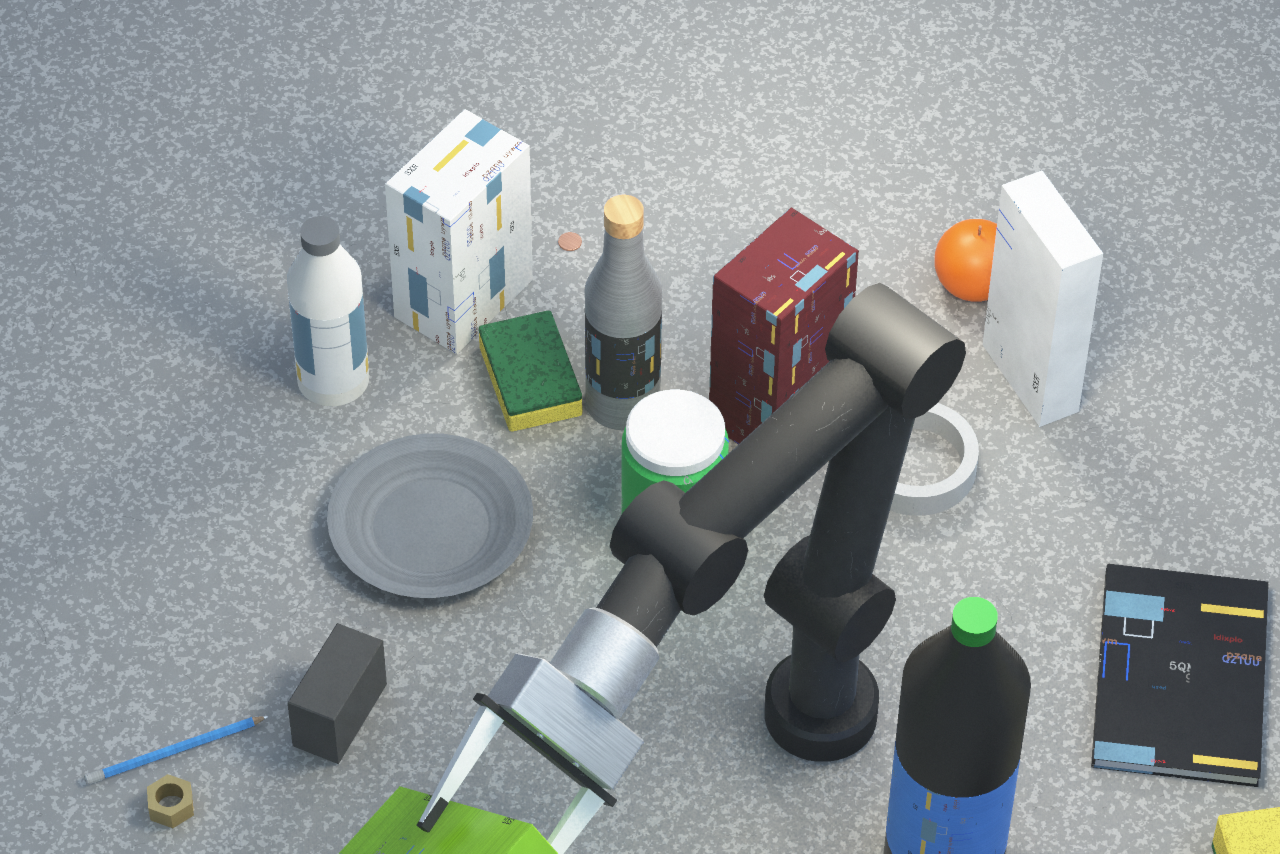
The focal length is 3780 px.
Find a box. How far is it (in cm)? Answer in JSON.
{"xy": [460, 230], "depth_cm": 295.2}
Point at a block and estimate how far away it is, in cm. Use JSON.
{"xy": [337, 693], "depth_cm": 278.0}
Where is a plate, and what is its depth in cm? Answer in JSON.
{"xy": [430, 515], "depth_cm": 295.1}
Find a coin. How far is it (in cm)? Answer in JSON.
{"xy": [570, 241], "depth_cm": 313.1}
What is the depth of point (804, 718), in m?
2.798
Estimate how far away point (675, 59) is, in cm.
326.3
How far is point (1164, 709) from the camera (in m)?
2.832
